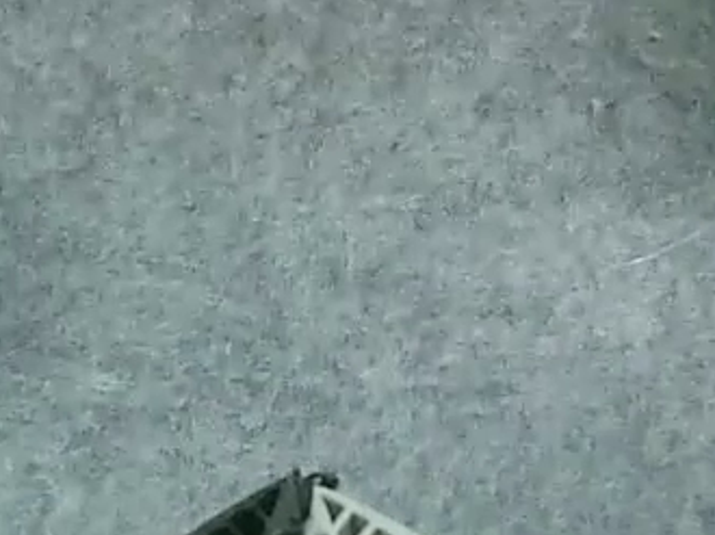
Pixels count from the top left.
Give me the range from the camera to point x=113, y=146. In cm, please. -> 27.3 cm
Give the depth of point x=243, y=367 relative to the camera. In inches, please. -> 10.1 in
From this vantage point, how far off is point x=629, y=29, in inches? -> 11.0 in
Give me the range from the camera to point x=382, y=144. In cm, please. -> 27.2 cm
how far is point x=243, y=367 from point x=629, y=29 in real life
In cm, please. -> 14.1 cm
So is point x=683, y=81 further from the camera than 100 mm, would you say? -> yes
